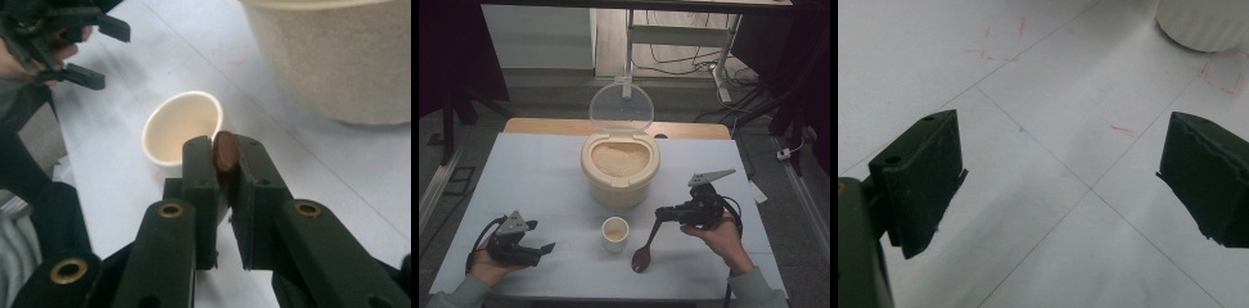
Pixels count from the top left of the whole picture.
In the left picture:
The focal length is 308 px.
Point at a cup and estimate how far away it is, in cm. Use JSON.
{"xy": [184, 126], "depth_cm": 24.9}
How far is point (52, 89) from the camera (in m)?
0.467
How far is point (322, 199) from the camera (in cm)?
21.6
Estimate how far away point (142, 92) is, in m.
0.375
